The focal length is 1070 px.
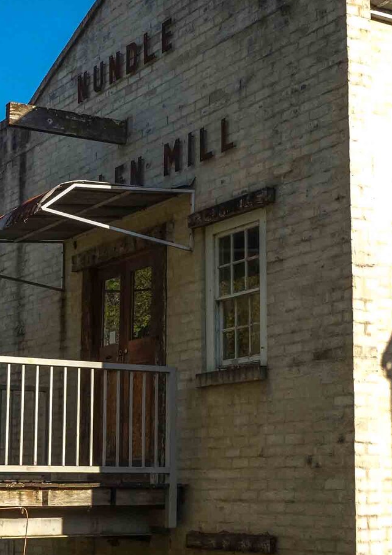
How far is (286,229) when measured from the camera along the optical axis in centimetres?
931

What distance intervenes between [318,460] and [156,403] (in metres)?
1.85

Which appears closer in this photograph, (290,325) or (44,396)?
(290,325)

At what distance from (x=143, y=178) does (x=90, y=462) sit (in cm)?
373

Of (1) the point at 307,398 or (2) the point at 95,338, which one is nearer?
(1) the point at 307,398

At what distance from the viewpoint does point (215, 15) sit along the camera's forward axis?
10.8m

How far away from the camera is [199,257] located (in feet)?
34.4

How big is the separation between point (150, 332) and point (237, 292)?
168cm

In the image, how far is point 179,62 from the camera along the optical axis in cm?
1137

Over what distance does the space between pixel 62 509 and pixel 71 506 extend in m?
0.20

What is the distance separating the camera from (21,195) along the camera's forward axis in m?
14.7

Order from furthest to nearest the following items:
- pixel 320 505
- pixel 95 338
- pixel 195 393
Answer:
pixel 95 338, pixel 195 393, pixel 320 505

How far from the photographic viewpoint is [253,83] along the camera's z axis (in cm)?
1004

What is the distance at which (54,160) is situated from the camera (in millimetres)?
13983

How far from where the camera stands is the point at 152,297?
1124cm

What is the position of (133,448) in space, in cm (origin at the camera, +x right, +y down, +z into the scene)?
(-67, 181, 1140)

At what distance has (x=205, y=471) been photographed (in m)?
9.95

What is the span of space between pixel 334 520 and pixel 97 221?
4.95 metres

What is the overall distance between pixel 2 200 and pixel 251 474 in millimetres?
7322

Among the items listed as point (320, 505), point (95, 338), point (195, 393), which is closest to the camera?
point (320, 505)

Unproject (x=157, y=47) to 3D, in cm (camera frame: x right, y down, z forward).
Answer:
(-43, -255, 1190)

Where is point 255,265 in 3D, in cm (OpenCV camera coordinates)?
(55, -11, 981)

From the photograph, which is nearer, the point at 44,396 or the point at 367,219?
the point at 367,219
